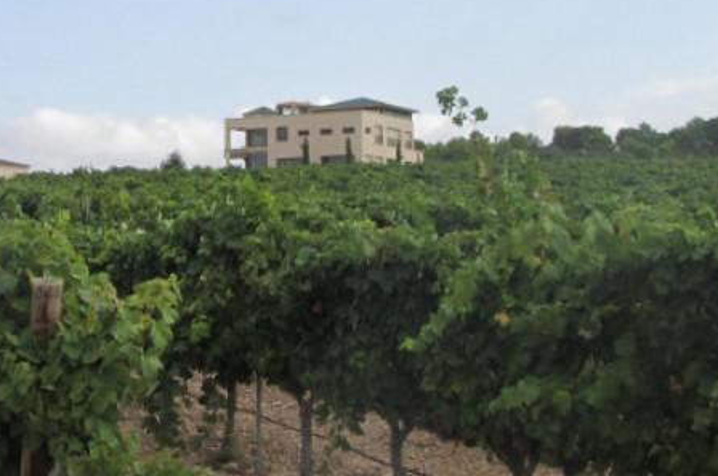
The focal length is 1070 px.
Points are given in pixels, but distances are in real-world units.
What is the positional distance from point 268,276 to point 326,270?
42 cm

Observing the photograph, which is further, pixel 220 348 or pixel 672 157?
pixel 672 157

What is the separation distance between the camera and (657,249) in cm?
411

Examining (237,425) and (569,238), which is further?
(237,425)

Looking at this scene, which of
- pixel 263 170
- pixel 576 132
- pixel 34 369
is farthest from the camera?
pixel 576 132

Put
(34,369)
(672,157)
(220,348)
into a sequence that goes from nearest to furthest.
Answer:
(34,369) → (220,348) → (672,157)

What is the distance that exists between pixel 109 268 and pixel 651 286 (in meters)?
4.95

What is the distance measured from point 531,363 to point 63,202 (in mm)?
14106

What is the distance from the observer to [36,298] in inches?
144

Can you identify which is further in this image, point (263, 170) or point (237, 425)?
point (263, 170)

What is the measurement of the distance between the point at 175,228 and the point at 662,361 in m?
4.49

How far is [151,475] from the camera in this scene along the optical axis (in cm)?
390

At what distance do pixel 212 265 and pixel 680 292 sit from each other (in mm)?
4049

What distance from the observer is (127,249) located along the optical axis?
321 inches

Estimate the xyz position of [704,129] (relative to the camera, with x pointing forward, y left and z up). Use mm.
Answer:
(70029, -22571, 7121)

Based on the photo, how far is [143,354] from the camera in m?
3.81

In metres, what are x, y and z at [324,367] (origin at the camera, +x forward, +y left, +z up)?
(6.64, 0.21, -0.81)

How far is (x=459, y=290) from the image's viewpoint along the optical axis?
4963 millimetres

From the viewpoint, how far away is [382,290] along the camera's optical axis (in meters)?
6.16

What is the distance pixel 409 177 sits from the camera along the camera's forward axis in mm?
34731

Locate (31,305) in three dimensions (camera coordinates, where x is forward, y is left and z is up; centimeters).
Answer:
(396, 122, -25)

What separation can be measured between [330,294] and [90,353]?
121 inches

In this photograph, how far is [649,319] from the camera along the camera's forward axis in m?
4.23
